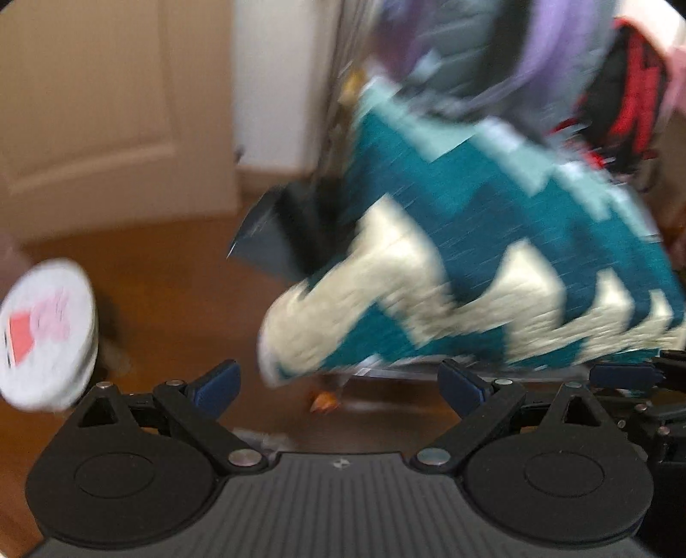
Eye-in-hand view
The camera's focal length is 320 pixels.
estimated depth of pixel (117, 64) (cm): 37.7
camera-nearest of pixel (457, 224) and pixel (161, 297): pixel (457, 224)
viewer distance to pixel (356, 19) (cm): 40.4
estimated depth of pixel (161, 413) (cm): 7.7
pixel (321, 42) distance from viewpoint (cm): 48.8
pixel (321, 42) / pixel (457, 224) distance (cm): 47.4
